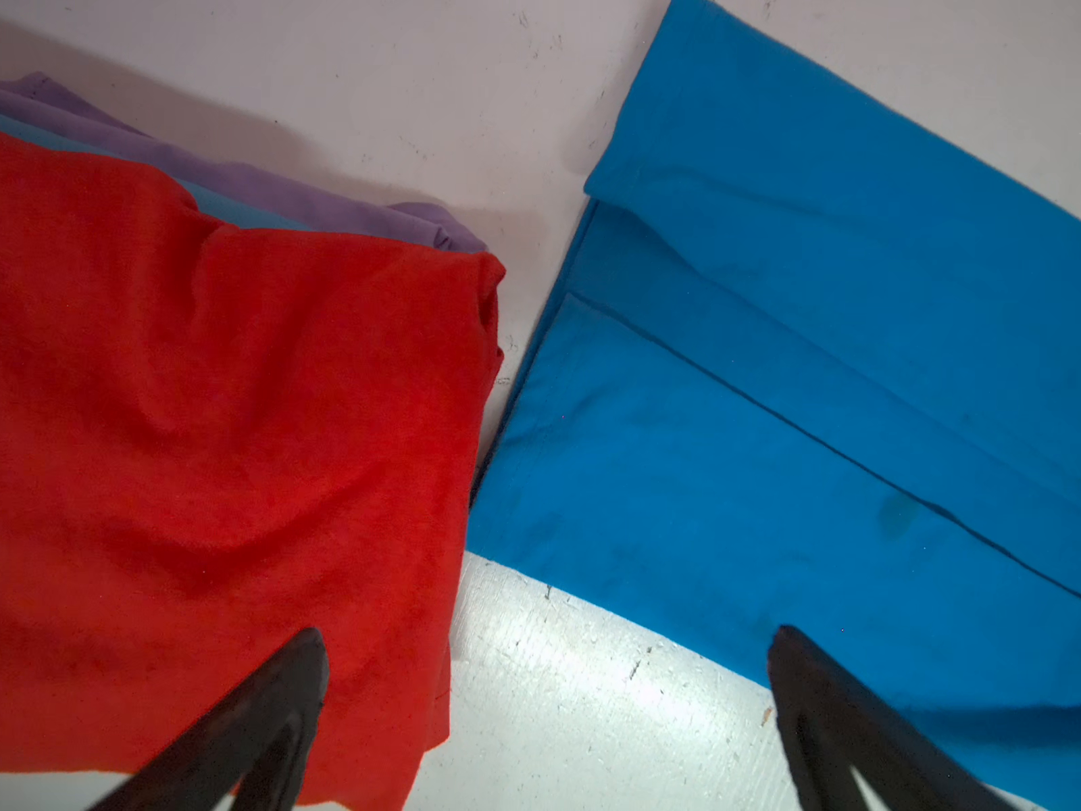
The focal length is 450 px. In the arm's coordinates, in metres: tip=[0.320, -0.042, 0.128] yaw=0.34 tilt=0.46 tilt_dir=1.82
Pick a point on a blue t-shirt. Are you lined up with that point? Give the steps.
Blue t-shirt: pixel (842, 386)
Where the gripper would land: (529, 517)
Gap right in the picture ≈ 0.148 m
Gap up in the picture ≈ 0.056 m
Picture right, in the arm's axes = (cos(yaw), sin(yaw)) = (cos(0.34), sin(0.34)) = (0.943, 0.333)
Picture up, in the arm's axes = (-sin(yaw), cos(yaw)) = (-0.333, 0.943)
Move = gap right × picture right + gap up × picture up = 0.148 × (0.943, 0.333) + 0.056 × (-0.333, 0.943) = (0.121, 0.102) m
Goal = tip + move = (0.320, -0.042) + (0.121, 0.102) = (0.441, 0.060) m
Distance to move = √(0.121² + 0.102²) = 0.158 m
Lined up (within 0.02 m)? 0.158 ≥ 0.02, so no
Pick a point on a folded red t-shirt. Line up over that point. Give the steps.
Folded red t-shirt: pixel (175, 421)
Where the gripper would land: (529, 517)
Gap right in the picture ≈ -0.111 m
Gap up in the picture ≈ 0.043 m
Picture right, in the arm's axes = (cos(yaw), sin(yaw)) = (cos(0.34), sin(0.34)) = (0.943, 0.333)
Picture up, in the arm's axes = (-sin(yaw), cos(yaw)) = (-0.333, 0.943)
Move = gap right × picture right + gap up × picture up = -0.111 × (0.943, 0.333) + 0.043 × (-0.333, 0.943) = (-0.119, 0.004) m
Goal = tip + move = (0.320, -0.042) + (-0.119, 0.004) = (0.201, -0.038) m
Distance to move = √((-0.119)² + 0.004²) = 0.119 m
Lined up already (within 0.02 m)? 0.119 ≥ 0.02, so no
